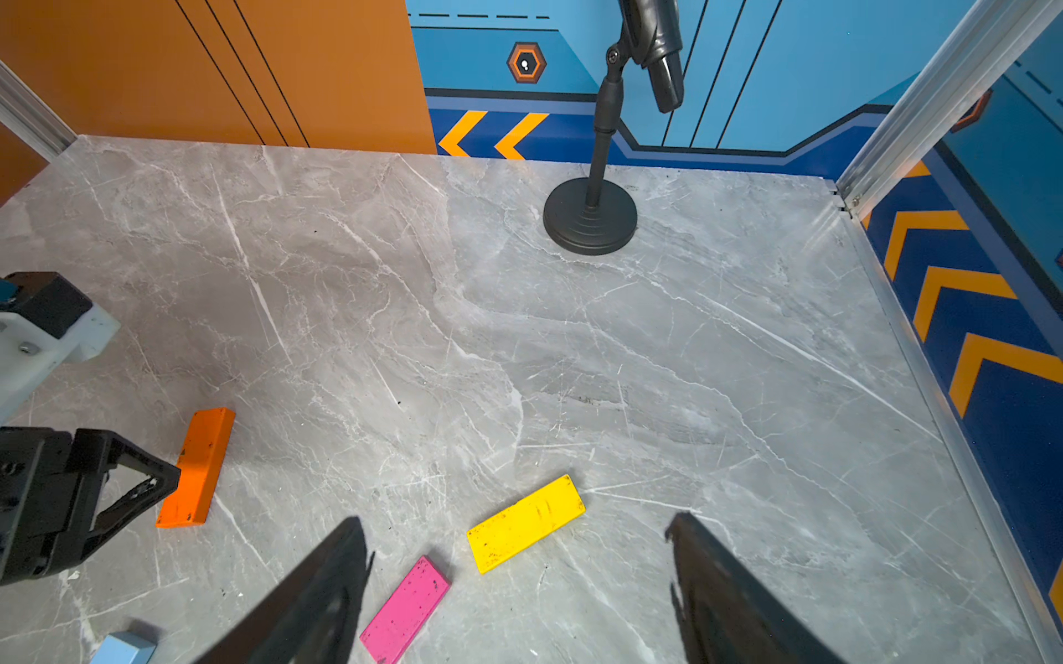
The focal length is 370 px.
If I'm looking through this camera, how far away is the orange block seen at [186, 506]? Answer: approx. 30.0 centimeters
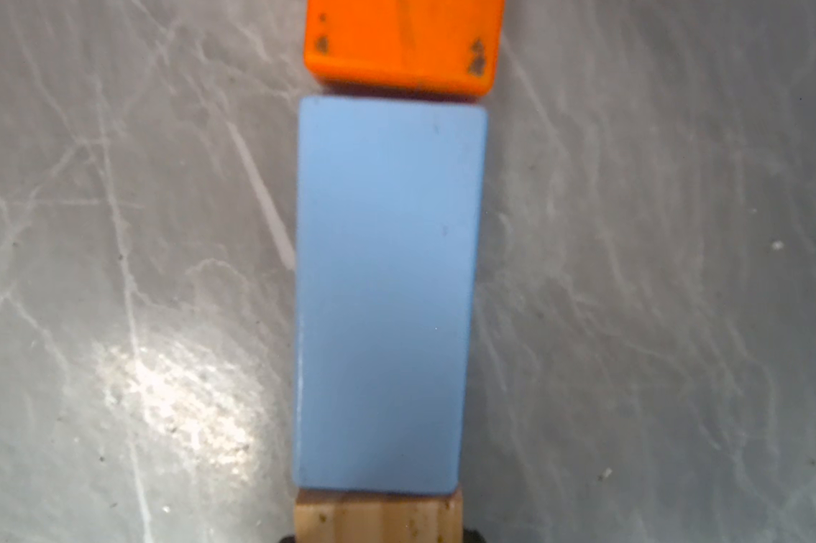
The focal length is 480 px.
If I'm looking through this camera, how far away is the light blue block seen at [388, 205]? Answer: approx. 7.5 centimeters
